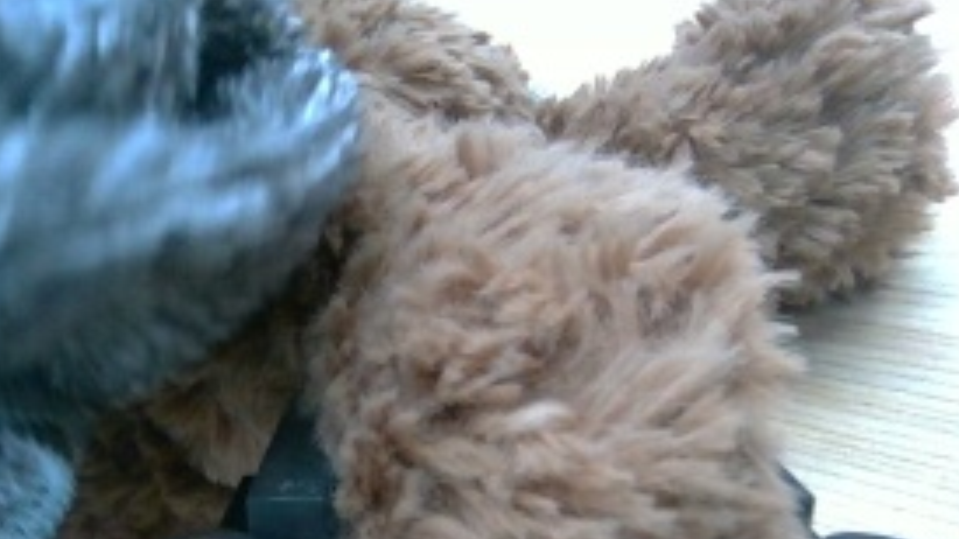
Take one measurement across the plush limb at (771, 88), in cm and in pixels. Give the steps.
Real size ≈ 6.2 cm
Endpoints: (682, 25), (930, 203)
Size in pixels = sqrt((930 - 682)^2 + (203 - 25)^2) = 305 px
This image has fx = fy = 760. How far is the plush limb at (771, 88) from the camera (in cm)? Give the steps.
Distance from the camera = focal length * real size / size in pixels = 760 * 6.2 / 305 = 15.4 cm
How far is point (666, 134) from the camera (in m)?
0.145
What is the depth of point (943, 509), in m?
0.137
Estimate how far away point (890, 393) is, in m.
0.157
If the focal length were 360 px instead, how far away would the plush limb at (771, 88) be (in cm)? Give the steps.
Distance from the camera = focal length * real size / size in pixels = 360 * 6.2 / 305 = 7.3 cm
